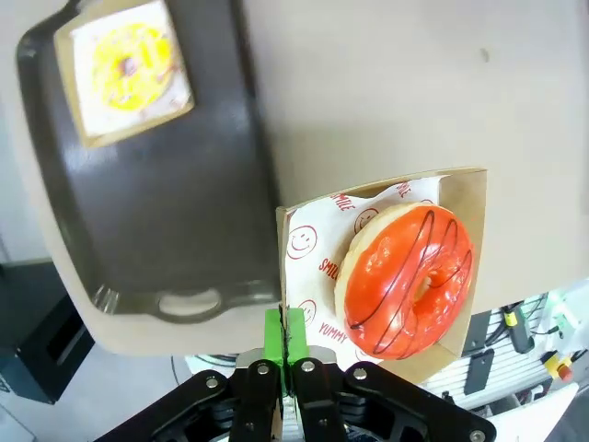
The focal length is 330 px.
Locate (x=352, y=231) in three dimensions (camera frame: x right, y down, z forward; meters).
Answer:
(0.029, 0.003, 0.160)

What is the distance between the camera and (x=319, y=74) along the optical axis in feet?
1.017

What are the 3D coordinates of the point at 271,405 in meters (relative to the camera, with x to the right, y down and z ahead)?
(-0.006, 0.049, 0.082)

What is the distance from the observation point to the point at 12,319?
2.794ft

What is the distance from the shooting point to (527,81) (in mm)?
301

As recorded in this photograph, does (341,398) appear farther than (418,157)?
No

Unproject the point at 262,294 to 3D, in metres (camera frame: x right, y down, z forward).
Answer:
(-0.037, 0.081, 0.389)

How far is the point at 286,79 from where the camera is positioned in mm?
312

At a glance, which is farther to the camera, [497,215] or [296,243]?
[497,215]

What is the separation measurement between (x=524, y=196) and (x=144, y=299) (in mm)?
520

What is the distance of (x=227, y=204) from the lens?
36.1 centimetres

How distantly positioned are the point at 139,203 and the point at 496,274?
478 millimetres

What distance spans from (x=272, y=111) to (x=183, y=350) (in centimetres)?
35.5

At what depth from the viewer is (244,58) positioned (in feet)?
0.988

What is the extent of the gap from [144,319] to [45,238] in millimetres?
188

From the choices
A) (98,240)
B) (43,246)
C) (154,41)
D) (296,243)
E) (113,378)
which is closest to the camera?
(296,243)

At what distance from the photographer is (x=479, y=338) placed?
630 mm

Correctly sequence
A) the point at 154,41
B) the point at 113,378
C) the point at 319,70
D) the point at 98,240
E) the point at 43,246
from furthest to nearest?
the point at 113,378 > the point at 43,246 > the point at 98,240 > the point at 319,70 > the point at 154,41

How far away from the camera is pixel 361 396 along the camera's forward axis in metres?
0.088

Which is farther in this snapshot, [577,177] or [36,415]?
[36,415]

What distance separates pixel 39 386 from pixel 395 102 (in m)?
1.201

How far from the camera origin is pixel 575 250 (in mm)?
396

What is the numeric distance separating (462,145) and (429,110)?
57 millimetres
